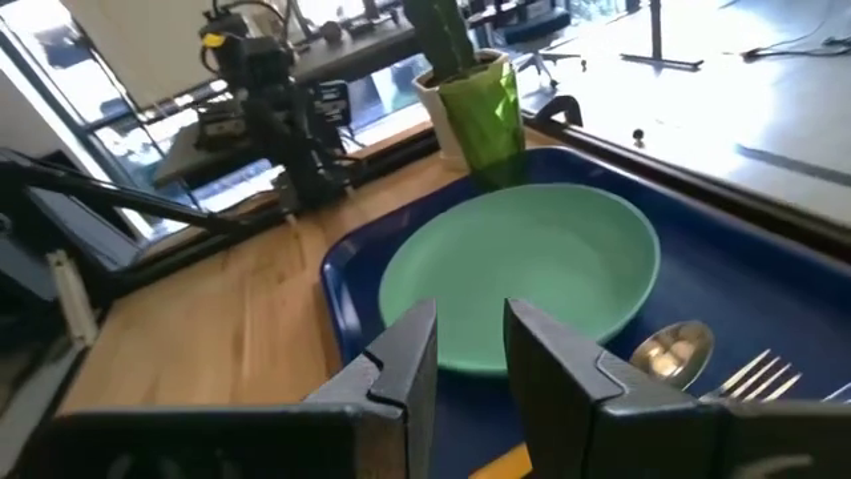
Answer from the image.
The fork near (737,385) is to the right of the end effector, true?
Yes
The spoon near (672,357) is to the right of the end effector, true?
Yes
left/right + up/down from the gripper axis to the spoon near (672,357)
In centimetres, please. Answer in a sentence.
Aligning the claw with the spoon near (672,357) in the tool frame takes 15.2 centimetres to the right and 11.9 centimetres down.
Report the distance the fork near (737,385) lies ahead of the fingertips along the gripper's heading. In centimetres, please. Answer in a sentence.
The along-axis distance from the fingertips to the fork near (737,385) works out to 13.7 centimetres.
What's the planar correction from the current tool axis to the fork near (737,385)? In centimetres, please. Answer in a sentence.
The alignment correction needed for the fork near (737,385) in the gripper frame is 19.3 centimetres to the right and 13.4 centimetres down.
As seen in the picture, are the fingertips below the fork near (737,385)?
No.
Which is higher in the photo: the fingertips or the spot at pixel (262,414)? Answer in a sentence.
The fingertips are higher in the photo.
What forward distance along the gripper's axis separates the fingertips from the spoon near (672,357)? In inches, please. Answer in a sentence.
Projected onto the approach axis, the distance from the fingertips to the spoon near (672,357) comes to 5.8 inches.
